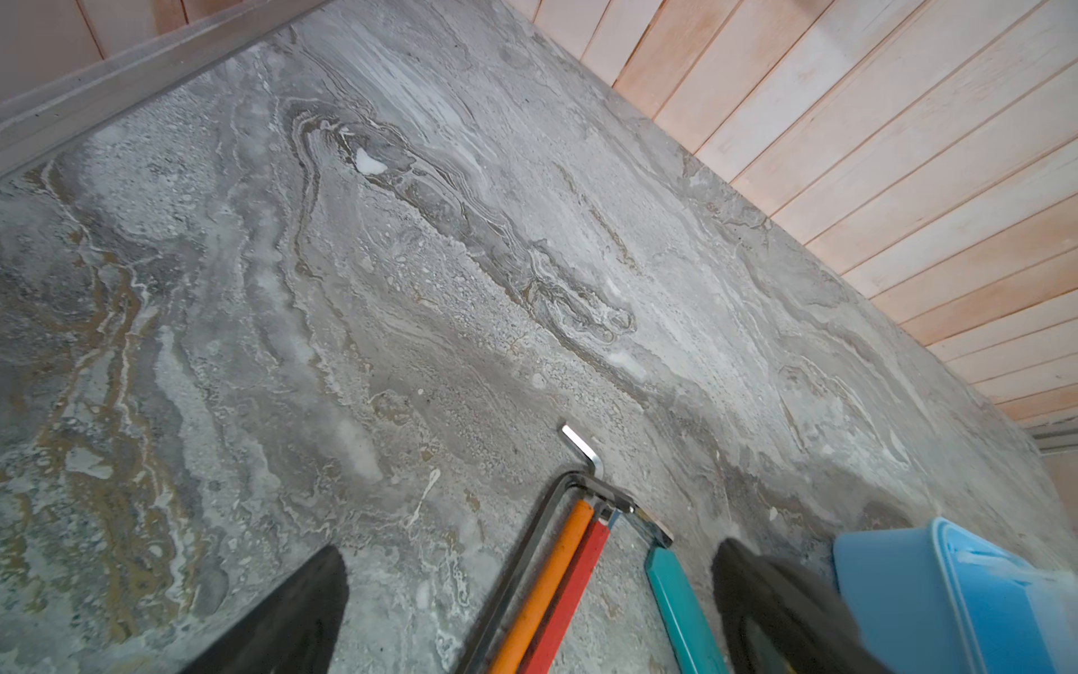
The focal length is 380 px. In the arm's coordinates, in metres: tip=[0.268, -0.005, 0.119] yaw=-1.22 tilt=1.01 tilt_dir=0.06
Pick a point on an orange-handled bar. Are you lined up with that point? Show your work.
Orange-handled bar: pixel (511, 654)
Going straight down, the gripper lands at: (429, 564)
Error right in the picture ~ 0.040 m
Error up in the picture ~ -0.036 m
Picture right, in the arm's axes = (cos(yaw), sin(yaw)) = (cos(-1.22), sin(-1.22)) = (0.344, -0.939)
Picture up, in the arm's axes = (-sin(yaw), cos(yaw)) = (0.939, 0.344)
Move = error right * picture right + error up * picture up = 0.040 * (0.344, -0.939) + (-0.036) * (0.939, 0.344) = (-0.020, -0.050) m
New position = tip + move = (0.268, -0.005) + (-0.020, -0.050) = (0.248, -0.055) m
Distance to move = sqrt((-0.020)**2 + (-0.050)**2) = 0.054 m
Lined up (within 0.02 m)? 0.054 >= 0.02, so no
